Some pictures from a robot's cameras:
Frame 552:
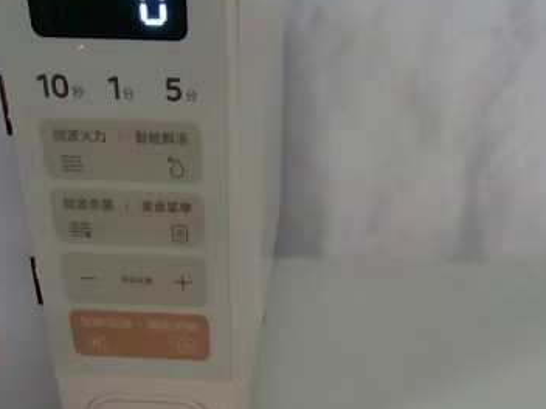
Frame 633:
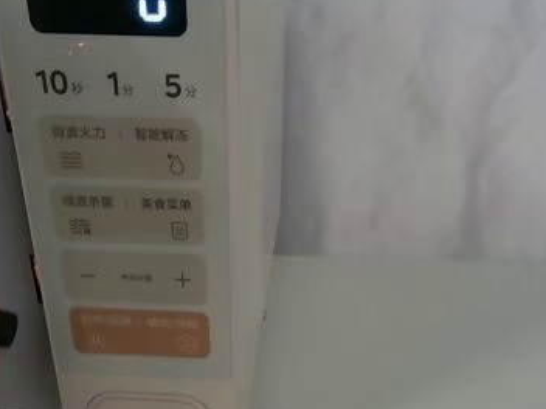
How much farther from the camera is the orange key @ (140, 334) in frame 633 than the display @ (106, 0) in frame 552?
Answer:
5.9 centimeters
